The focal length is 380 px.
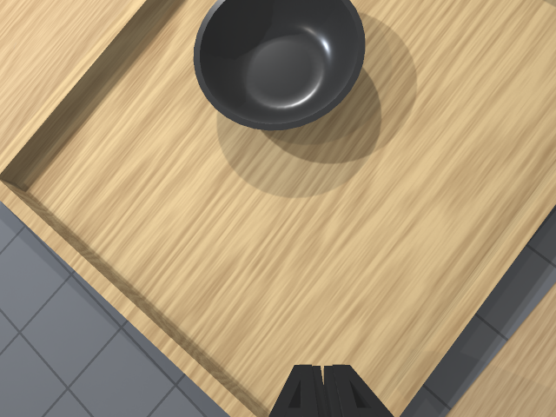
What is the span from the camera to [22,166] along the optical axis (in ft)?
0.643

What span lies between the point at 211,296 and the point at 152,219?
48 mm

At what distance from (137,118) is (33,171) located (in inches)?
2.45

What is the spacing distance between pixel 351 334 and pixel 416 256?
4.5 cm

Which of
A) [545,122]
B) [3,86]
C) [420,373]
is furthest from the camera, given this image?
[3,86]

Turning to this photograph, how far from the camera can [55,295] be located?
0.189m

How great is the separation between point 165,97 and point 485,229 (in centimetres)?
16.7

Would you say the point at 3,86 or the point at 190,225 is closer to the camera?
the point at 190,225

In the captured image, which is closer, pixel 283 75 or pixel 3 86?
pixel 283 75

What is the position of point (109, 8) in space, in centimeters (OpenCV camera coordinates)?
(-9.5, -11.3, 21.4)

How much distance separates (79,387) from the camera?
18.0 cm

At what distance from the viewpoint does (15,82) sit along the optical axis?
0.214m

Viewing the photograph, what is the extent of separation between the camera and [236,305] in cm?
17.4

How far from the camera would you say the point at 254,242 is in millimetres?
178

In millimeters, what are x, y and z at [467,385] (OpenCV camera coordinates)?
(80, 75, 160)

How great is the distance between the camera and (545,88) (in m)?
0.173

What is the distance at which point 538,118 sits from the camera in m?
0.171
